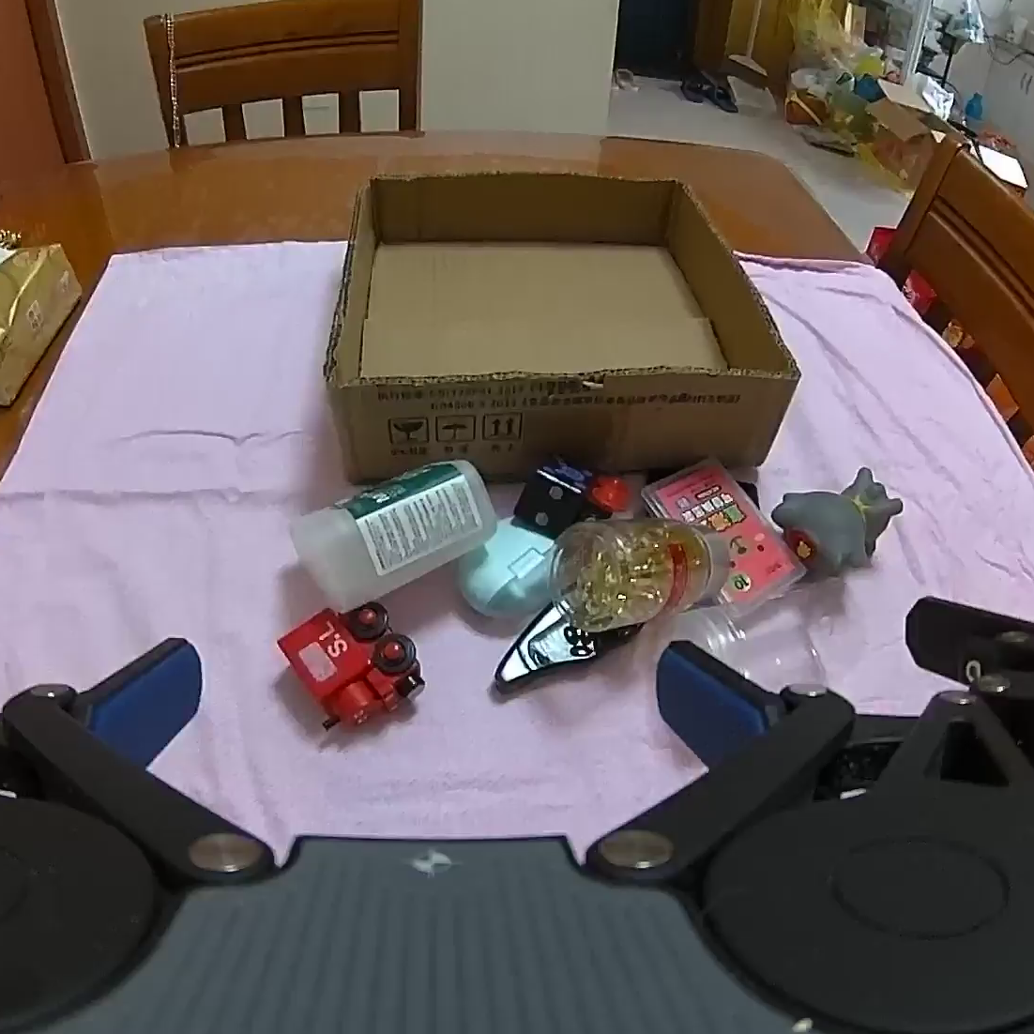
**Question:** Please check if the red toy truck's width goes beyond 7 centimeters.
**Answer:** nope

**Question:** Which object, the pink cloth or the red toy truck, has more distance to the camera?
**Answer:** the pink cloth

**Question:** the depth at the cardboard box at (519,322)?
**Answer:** about 46.4 centimeters

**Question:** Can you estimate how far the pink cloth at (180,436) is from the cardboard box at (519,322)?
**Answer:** about 23.5 centimeters

